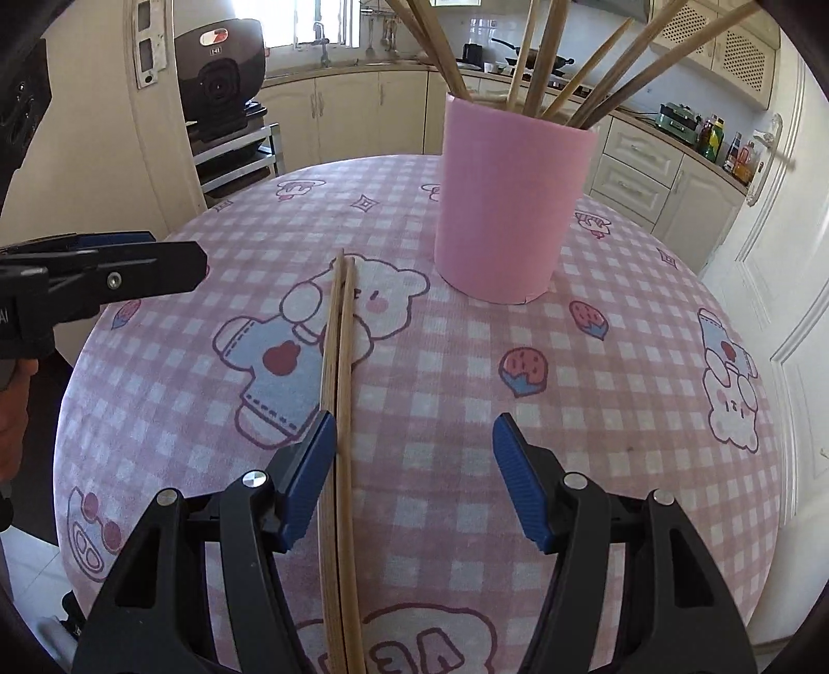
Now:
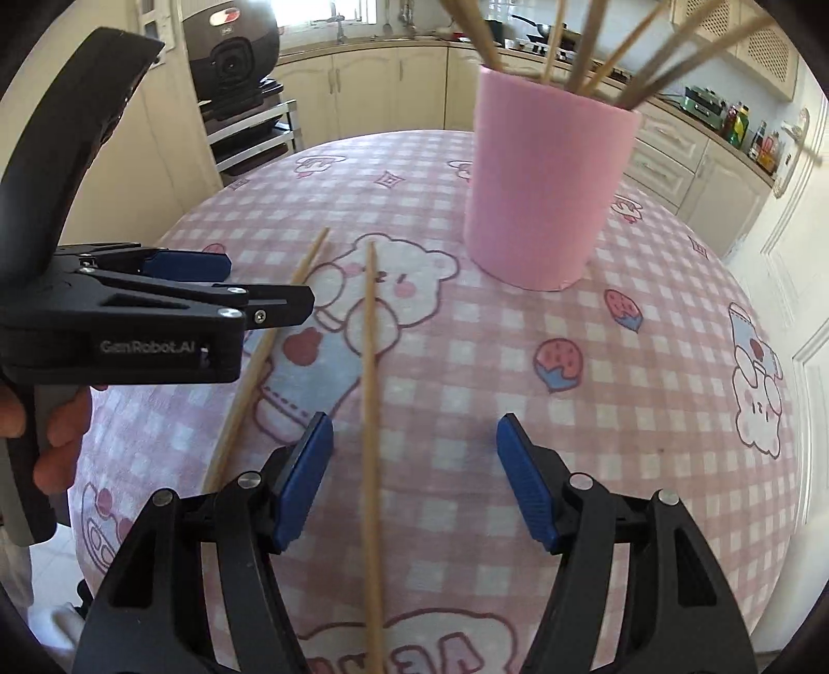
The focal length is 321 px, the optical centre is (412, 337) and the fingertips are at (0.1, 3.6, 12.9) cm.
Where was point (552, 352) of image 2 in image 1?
[517, 360]
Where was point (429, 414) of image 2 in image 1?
[400, 419]
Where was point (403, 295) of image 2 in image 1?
[376, 310]
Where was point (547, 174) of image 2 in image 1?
[509, 194]
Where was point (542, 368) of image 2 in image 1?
[507, 375]
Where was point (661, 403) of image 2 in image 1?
[629, 404]
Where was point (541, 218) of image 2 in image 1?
[504, 236]
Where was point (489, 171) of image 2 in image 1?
[455, 193]
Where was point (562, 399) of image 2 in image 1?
[528, 404]
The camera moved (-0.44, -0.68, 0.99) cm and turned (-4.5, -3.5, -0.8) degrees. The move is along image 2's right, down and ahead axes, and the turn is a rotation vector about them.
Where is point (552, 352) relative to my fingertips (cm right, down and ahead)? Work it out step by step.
In image 1: (517, 360)
Lens distortion: small
With the camera's turn undone = (517, 360) rotated by (4.5, 3.5, 0.8) degrees = (539, 337)
Parallax in y = 337 − 352 = -15 px
Pixels from centre = 337 − 337 = 0 px
Depth = (focal length × move down − pixels from centre × move ahead) ÷ parallax = (321 × (-0.68) − 0 × 0.99) ÷ (-15) = (-218.28 − 0) ÷ (-15) = -218.28 ÷ (-15) = 14.6 cm
Right of the camera ≈ 6.7 cm
Down from the camera ≈ 0.7 cm
From the fingertips = (right, down, depth) − fingertips = (6.7, 0.7, 14.6) − (0.1, 3.6, 12.9) = (6.6, -2.9, 1.7) cm
If I closed now, would that point be between the fingertips? no
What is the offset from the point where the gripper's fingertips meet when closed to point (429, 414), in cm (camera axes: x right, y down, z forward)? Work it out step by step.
In image 1: (400, 419)
Lens distortion: small
With the camera's turn undone = (400, 419) rotated by (4.5, 3.5, 0.8) degrees = (419, 393)
Parallax in y = 393 − 414 = -21 px
Pixels from centre = 393 − 337 = 56 px
Depth = (focal length × move down − pixels from centre × move ahead) ÷ parallax = (321 × (-0.68) − 56 × 0.99) ÷ (-21) = (-218.28 − 55.44) ÷ (-21) = -273.72 ÷ (-21) = 13.0 cm
Right of the camera = (x − centre x) × depth ÷ focal length = (429 − 412) × 13.0 ÷ 321 = 0.7 cm
Down from the camera = (y − centre y) × depth ÷ focal length = (414 − 337) × 13.0 ÷ 321 = 3.1 cm
From the fingertips = (right, down, depth) − fingertips = (0.7, 3.1, 13.0) − (0.1, 3.6, 12.9) = (0.6, -0.5, 0.1) cm
If I closed now, would that point be between the fingertips? yes
